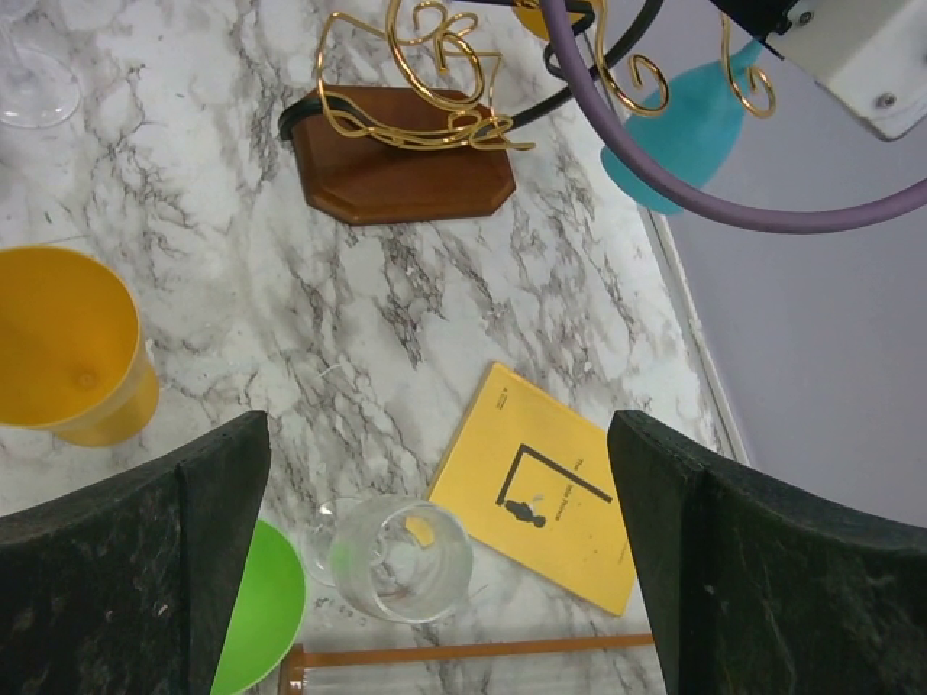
**Camera-relative depth: does the yellow book move closer or farther to get to the bowl located at (268, 608)?**
closer

**Is the end effector offset to the left relative to the bowl located at (268, 608)?**
No

**Does the yellow book need to move down or up in the image so that it reaches the bowl located at (268, 608)?**
down

**Which is it in the photo: is the yellow book to the left or to the right of the bowl located at (268, 608)?**
right

